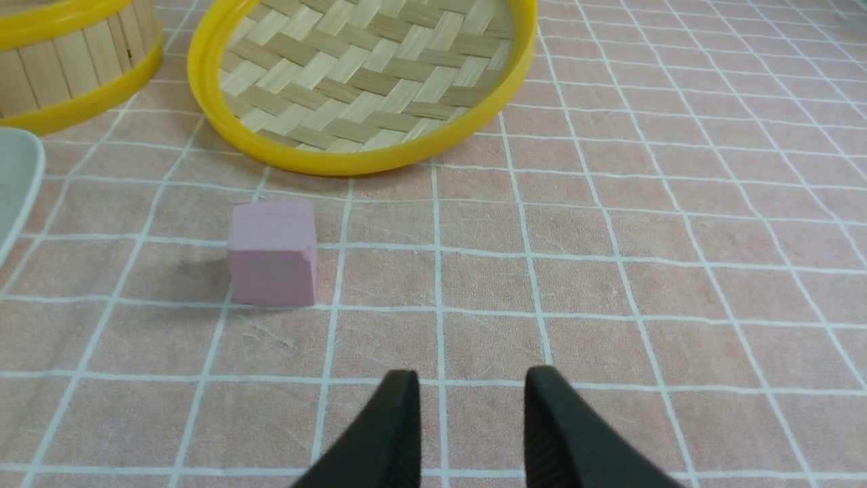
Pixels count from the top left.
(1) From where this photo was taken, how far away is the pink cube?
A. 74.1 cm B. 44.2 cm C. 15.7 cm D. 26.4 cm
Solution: D. 26.4 cm
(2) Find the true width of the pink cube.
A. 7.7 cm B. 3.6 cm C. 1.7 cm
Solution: B. 3.6 cm
